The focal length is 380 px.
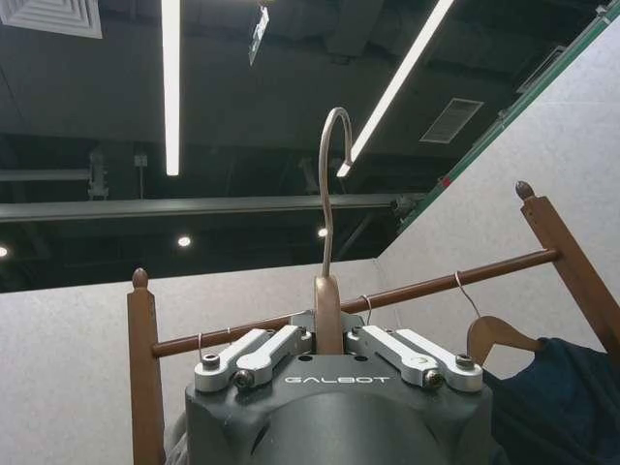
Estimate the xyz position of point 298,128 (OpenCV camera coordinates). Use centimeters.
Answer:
(-5.2, -104.3, 373.9)

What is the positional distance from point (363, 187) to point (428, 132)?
128.6 cm

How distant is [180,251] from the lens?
5.553 meters

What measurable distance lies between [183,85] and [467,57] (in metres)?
2.510

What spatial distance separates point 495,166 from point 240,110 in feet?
7.643

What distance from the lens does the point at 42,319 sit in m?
1.952

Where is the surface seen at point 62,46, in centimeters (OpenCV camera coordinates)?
(-162.8, -126.9, 253.8)

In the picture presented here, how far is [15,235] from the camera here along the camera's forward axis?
4.537 meters

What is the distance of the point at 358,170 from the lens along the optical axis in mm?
4775

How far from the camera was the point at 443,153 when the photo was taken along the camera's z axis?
4.618 metres

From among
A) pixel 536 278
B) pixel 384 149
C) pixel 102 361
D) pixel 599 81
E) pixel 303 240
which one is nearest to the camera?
pixel 599 81

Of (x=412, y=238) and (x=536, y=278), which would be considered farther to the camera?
(x=412, y=238)

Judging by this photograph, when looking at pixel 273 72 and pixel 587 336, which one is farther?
pixel 273 72

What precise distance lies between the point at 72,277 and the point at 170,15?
411.7cm

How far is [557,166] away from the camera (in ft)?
4.915

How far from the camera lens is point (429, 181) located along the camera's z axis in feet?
17.672

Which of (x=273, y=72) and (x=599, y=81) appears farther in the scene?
(x=273, y=72)

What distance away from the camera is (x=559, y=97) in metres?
1.473

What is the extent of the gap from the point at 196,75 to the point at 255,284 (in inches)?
69.99

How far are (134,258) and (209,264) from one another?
1063 mm

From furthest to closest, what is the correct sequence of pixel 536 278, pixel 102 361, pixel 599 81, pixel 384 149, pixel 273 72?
pixel 384 149, pixel 273 72, pixel 102 361, pixel 536 278, pixel 599 81

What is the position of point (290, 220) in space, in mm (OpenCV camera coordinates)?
(-206, -202, 5575)

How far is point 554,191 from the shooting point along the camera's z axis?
4.958ft
